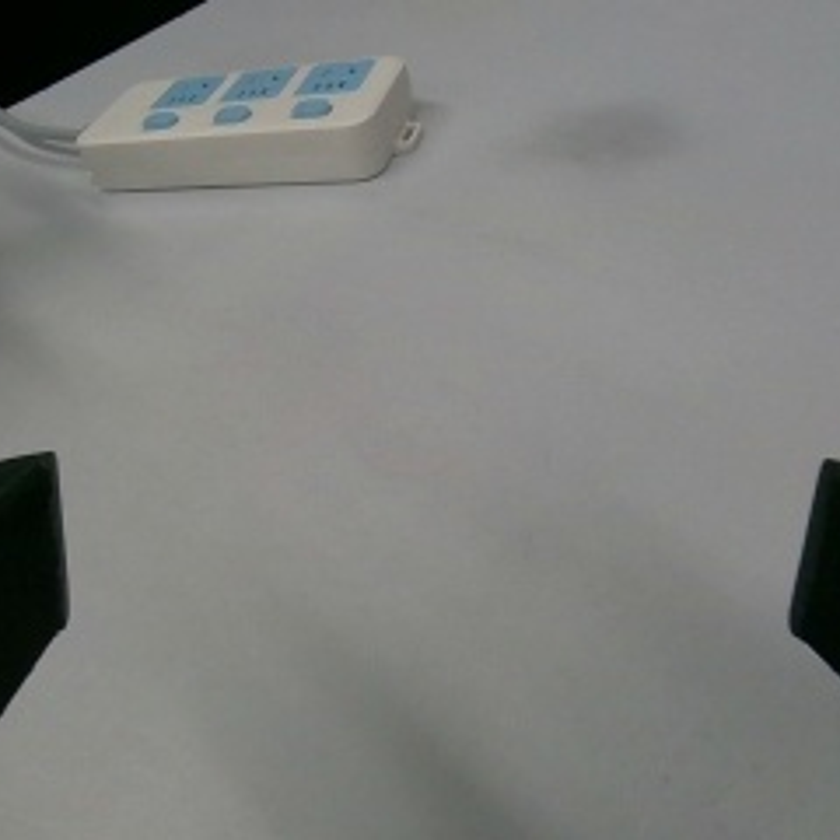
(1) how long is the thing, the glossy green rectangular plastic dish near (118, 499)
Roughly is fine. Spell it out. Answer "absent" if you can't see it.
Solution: absent
